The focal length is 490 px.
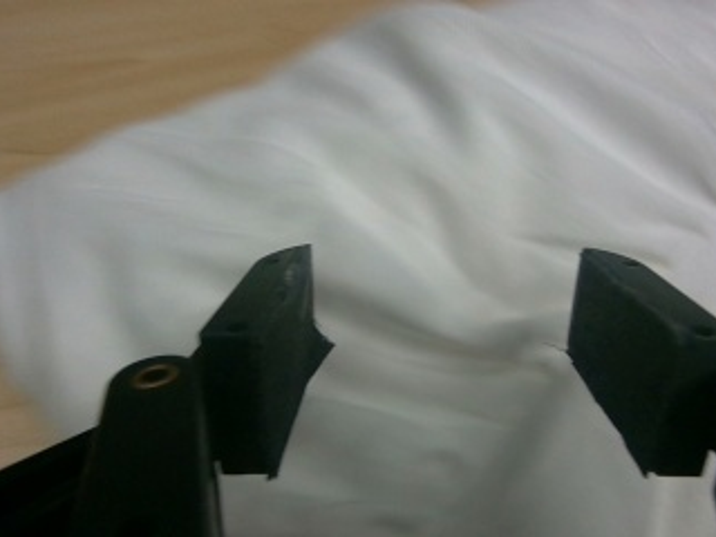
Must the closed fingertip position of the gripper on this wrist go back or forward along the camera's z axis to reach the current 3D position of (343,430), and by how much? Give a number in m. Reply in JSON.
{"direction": "forward", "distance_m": 0.036}

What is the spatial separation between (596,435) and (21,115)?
26.7cm

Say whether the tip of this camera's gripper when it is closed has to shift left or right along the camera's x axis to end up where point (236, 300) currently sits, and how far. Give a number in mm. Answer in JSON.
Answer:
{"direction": "left", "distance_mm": 40}

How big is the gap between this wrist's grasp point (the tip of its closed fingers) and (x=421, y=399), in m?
0.06

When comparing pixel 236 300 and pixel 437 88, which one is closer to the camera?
pixel 236 300

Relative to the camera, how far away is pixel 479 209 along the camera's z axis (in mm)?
205

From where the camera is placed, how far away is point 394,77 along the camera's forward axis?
0.26 m

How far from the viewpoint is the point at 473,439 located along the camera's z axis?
0.15 meters

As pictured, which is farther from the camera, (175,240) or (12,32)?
(12,32)

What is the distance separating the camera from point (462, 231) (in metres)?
0.20

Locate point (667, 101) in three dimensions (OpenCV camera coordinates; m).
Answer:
(0.166, -0.090, 0.245)

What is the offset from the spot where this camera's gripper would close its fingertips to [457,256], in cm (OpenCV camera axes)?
(2.0, -1.2, 7.9)

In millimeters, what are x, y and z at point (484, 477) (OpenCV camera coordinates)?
(38, 62, 142)

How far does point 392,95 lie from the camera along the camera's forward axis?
0.25m

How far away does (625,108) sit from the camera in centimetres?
24.2

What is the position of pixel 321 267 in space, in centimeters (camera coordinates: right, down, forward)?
(-1.3, 0.0, 18.6)

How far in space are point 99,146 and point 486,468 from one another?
0.661ft

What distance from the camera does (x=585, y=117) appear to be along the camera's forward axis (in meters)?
0.24

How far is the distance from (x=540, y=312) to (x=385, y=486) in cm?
8.1

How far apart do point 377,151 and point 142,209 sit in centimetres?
10.2

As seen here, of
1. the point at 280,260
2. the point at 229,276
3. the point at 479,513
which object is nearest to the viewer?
the point at 280,260

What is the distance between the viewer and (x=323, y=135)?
228mm

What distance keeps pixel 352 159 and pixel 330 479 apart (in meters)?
0.14

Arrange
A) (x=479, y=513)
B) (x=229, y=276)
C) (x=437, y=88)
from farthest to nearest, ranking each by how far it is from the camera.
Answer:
(x=437, y=88) > (x=229, y=276) > (x=479, y=513)

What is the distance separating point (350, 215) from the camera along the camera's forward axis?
202 mm

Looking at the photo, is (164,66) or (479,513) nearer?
(479,513)
